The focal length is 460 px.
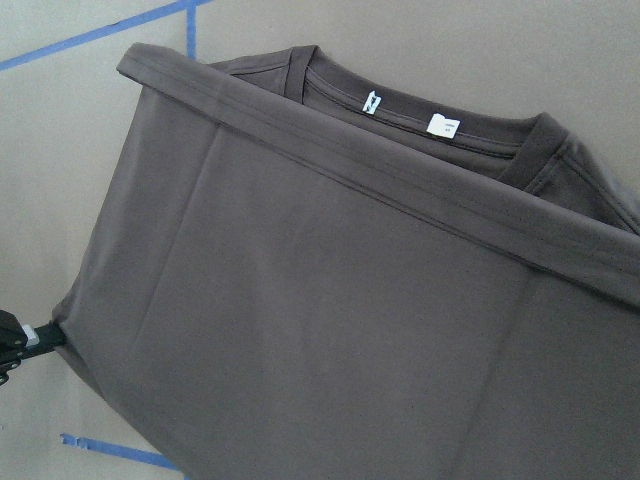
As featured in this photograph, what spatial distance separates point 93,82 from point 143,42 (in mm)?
69

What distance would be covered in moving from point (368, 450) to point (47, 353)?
0.34m

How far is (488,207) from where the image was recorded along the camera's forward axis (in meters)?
0.29

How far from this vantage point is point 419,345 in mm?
302

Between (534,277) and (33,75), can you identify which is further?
(33,75)

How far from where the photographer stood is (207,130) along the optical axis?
1.255 ft

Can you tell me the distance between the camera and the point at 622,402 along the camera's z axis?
254 mm

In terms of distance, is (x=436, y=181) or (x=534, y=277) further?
(x=436, y=181)

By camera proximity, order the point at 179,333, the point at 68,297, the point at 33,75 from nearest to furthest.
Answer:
the point at 179,333 < the point at 68,297 < the point at 33,75

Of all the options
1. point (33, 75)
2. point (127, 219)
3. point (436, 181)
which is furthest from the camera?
point (33, 75)

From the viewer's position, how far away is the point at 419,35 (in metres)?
0.31

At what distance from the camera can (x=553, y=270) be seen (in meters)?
0.27

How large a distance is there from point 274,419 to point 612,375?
0.22 metres

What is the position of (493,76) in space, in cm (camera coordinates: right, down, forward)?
(10.8, -10.2, 29.0)

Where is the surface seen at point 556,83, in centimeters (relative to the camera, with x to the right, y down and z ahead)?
(14.0, -9.2, 27.5)

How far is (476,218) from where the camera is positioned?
290 mm

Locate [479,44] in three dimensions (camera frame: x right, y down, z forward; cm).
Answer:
(10.1, -12.4, 29.5)

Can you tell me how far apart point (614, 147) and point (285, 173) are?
0.698 ft

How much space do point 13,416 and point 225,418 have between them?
0.27 meters

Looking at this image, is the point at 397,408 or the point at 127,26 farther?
the point at 127,26

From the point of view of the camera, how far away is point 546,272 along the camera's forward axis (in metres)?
0.27

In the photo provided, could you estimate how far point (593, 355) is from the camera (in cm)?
26.1

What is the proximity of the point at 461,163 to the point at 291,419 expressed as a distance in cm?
21.6
